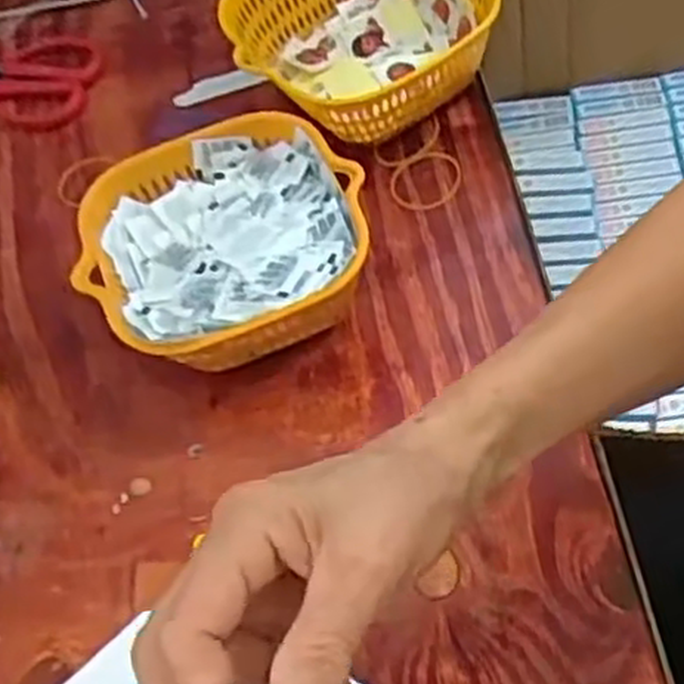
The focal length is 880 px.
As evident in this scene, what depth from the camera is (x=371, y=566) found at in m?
0.274

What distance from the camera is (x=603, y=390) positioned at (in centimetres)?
33.0

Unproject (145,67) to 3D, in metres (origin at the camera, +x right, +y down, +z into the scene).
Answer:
(-0.127, -0.186, 0.670)

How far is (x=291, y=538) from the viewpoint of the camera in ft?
0.913

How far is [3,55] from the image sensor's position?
2.307 feet

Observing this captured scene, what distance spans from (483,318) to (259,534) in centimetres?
24.9

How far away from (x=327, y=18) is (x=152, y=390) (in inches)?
10.98

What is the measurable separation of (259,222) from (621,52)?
0.523m

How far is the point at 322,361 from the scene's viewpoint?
504 mm

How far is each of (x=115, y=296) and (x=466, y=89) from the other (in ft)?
0.841

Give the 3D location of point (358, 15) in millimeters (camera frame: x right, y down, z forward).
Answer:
(16, -213, 612)

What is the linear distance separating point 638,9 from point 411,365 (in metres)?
0.527

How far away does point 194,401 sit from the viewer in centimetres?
51.2

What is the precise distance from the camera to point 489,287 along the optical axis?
0.503 m

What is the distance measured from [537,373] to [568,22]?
0.610m

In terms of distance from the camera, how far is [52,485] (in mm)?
503

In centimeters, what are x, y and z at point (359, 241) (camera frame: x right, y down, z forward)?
(1.2, -5.1, 47.0)

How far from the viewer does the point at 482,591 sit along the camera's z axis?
0.411 metres
